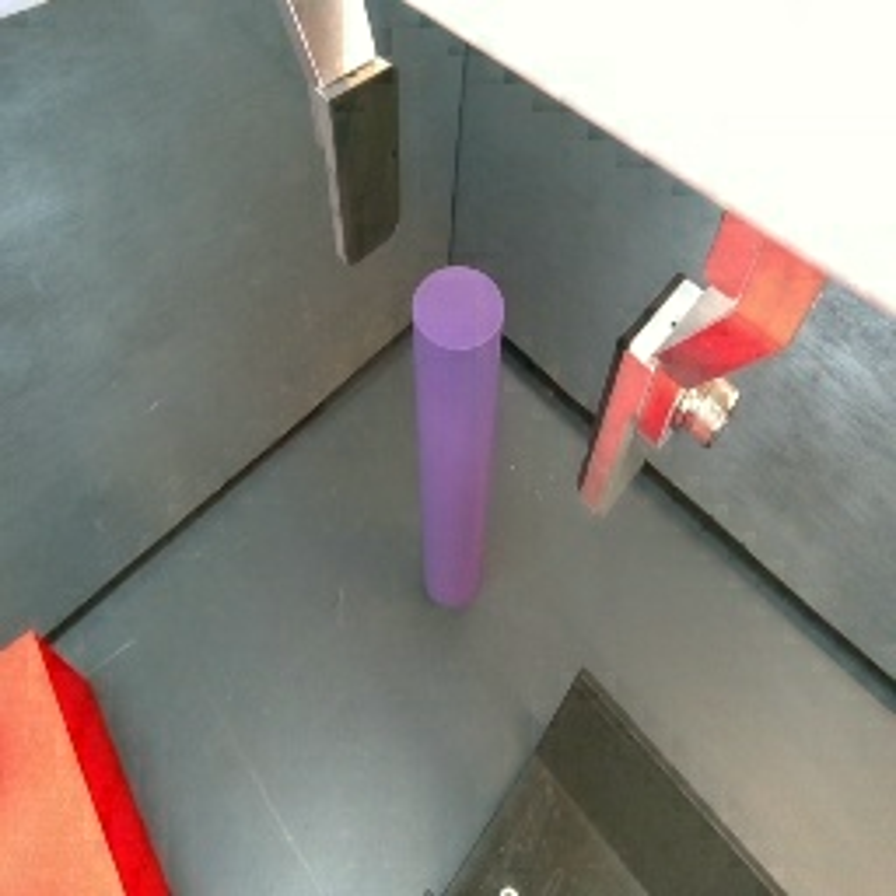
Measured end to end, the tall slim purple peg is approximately 15 centimeters.
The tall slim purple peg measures 3 centimeters across.
